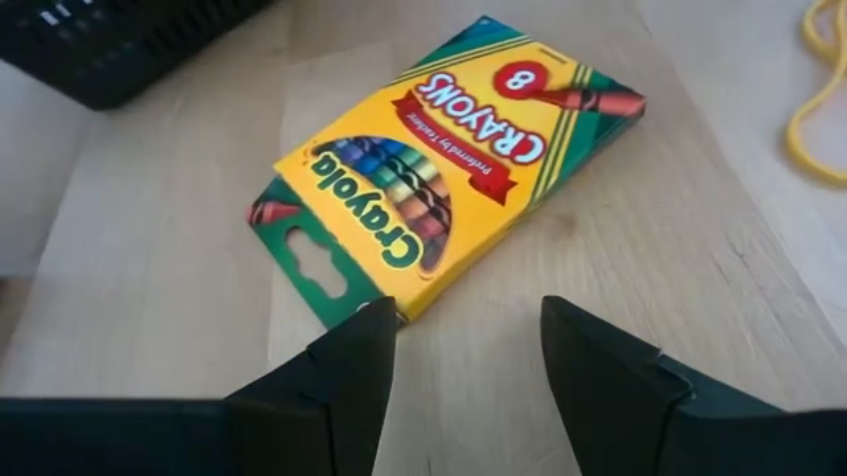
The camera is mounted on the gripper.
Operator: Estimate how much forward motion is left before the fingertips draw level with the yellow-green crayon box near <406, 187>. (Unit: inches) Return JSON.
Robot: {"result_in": 1.2}
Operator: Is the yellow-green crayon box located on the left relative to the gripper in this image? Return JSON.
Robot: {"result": true}
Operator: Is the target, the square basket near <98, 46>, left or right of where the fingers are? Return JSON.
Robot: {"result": "left"}
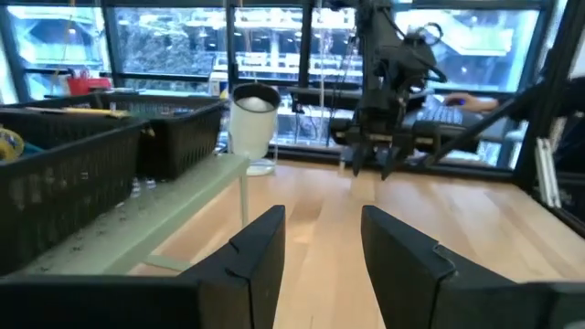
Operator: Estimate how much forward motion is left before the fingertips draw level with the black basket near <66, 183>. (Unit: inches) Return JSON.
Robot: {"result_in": 1.5}
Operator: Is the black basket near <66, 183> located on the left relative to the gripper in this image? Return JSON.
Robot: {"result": true}
